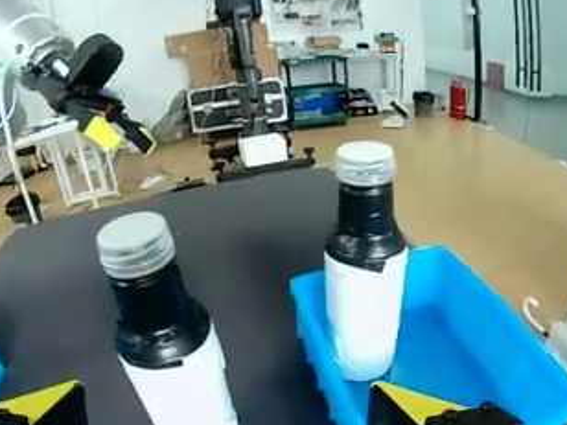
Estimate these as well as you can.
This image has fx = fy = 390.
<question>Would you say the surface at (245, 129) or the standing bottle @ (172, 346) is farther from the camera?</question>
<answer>The surface at (245, 129).</answer>
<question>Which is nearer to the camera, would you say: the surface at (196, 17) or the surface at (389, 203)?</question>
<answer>The surface at (389, 203).</answer>
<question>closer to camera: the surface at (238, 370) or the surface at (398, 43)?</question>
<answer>The surface at (238, 370).</answer>
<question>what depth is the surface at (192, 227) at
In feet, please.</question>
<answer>2.0 feet.</answer>
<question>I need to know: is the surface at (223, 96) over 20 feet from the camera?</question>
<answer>No.</answer>
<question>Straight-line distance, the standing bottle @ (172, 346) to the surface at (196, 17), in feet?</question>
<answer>14.1 feet.</answer>
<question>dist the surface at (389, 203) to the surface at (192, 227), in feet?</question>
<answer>1.4 feet.</answer>
